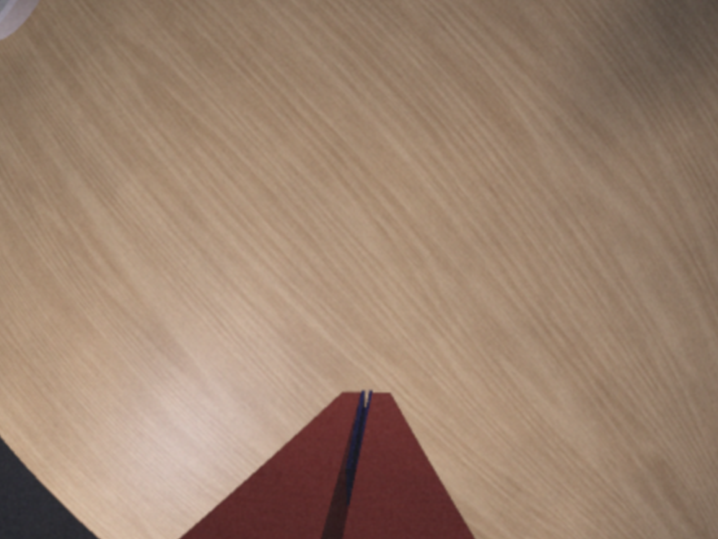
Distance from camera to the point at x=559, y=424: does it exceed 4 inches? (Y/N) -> Y
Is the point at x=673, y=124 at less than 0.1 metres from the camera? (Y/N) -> N
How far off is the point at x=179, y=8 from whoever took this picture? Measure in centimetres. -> 18.6 centimetres.
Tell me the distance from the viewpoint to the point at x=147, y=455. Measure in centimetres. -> That's 25.3 centimetres.
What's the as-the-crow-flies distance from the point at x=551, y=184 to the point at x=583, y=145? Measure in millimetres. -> It comes to 24 millimetres.
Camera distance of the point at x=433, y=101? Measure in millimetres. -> The point at x=433, y=101 sits about 185 millimetres away.
